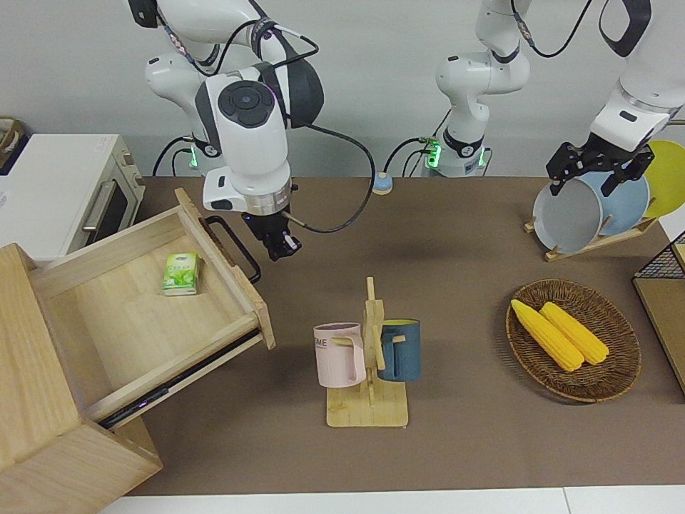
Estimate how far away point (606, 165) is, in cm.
70.3
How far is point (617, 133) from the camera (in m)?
0.58
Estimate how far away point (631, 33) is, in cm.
56.2
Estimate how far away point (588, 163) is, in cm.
69.8
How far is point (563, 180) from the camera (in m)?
0.73
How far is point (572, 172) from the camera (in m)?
0.71
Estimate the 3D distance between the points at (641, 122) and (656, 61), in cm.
7.5
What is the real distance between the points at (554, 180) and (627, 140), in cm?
17.6
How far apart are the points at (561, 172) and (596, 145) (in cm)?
6.5
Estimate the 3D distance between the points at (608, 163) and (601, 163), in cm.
2.3
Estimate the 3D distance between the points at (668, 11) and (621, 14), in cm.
6.5
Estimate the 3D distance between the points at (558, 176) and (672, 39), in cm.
24.4
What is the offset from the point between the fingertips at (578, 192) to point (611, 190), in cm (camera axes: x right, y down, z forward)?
4.7, -0.1, -2.0
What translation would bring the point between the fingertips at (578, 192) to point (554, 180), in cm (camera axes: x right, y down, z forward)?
-5.4, -1.6, -2.4
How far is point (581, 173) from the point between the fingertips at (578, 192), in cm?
7.3
